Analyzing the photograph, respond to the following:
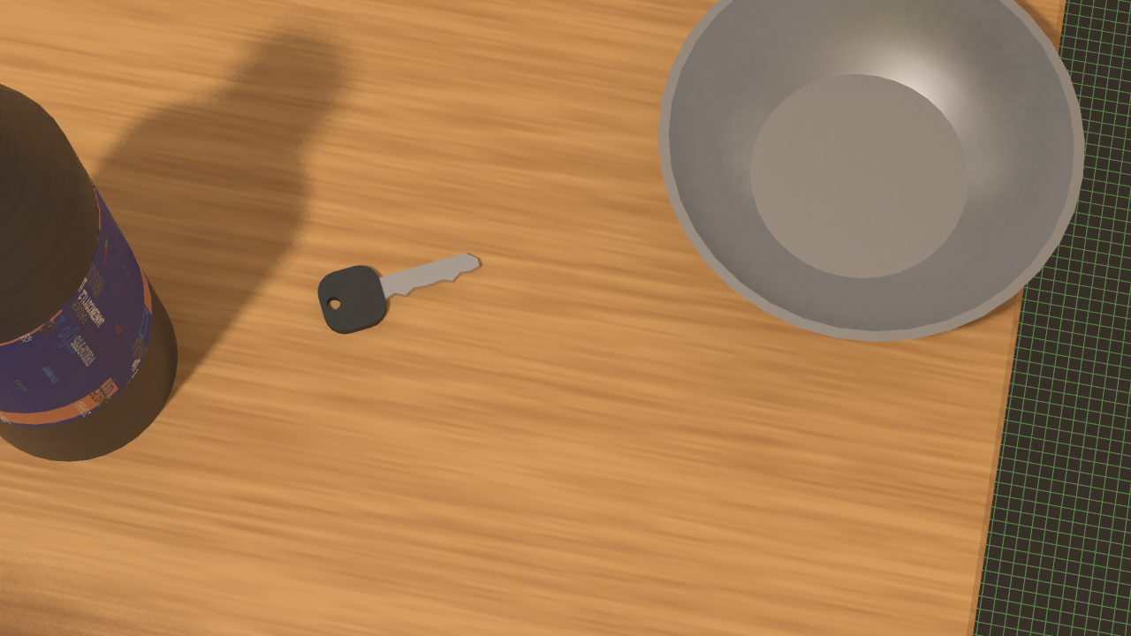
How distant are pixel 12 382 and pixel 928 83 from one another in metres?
0.282

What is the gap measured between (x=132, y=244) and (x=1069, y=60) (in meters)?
1.060

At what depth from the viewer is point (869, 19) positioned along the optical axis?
2.263 ft

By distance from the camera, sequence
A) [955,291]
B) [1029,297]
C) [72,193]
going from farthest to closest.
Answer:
[1029,297], [955,291], [72,193]

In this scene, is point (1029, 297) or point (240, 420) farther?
point (1029, 297)

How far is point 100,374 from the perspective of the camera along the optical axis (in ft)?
2.003

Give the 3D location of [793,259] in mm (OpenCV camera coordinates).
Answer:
(66, -17, 678)

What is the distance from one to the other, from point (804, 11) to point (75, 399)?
239 millimetres

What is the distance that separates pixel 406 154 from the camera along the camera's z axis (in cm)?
69.4

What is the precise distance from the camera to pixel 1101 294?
157.0cm

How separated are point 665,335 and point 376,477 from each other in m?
0.093

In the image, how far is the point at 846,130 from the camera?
69.1cm

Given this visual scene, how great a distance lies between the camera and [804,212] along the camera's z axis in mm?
683

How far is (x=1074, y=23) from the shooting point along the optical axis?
1628 millimetres

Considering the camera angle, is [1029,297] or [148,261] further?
[1029,297]

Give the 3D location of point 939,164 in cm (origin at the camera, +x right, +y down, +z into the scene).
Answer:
(11.0, -4.5, 68.8)

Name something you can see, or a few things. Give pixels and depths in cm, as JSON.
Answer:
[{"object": "bowl", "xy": [871, 158], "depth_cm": 68.8}]

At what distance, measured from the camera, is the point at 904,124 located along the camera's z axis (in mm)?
691
